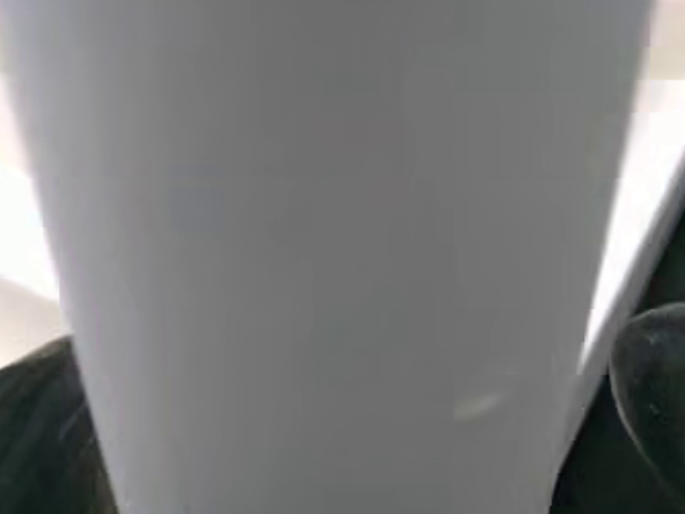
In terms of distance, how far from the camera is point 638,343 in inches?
3.72

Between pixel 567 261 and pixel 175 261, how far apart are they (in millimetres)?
26

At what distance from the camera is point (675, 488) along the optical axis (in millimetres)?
87

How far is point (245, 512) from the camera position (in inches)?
2.27

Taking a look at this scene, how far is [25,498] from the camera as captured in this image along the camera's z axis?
0.063 meters

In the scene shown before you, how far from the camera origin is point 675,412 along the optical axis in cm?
8.6

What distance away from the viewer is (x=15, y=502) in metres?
0.062

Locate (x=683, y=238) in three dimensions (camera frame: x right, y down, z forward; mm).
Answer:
(100, -5, 246)

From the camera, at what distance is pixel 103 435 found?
0.065 m

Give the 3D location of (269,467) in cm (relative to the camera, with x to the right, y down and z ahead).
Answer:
(-0.5, 1.4, 5.6)

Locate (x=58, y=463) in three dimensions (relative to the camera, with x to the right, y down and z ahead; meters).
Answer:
(-0.023, 0.017, 0.067)

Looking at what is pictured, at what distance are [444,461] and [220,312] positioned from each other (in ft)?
0.060

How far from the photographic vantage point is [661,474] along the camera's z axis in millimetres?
90

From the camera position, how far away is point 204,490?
5.8cm
